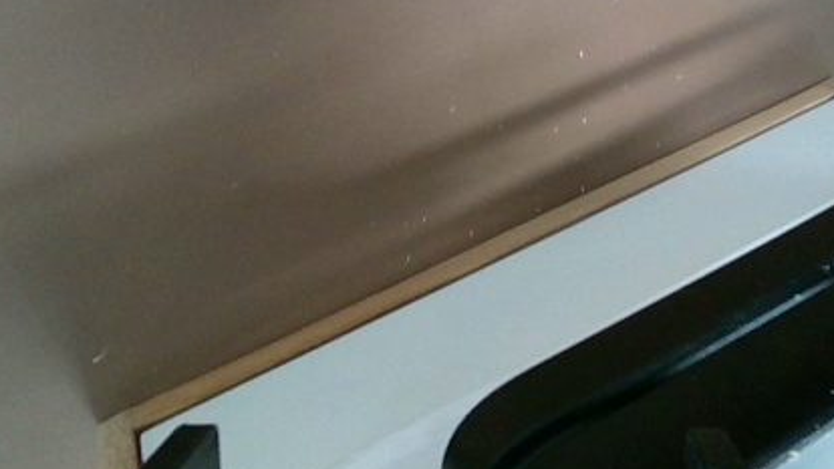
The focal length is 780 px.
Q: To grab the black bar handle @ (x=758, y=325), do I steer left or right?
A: Going by the photo, right.
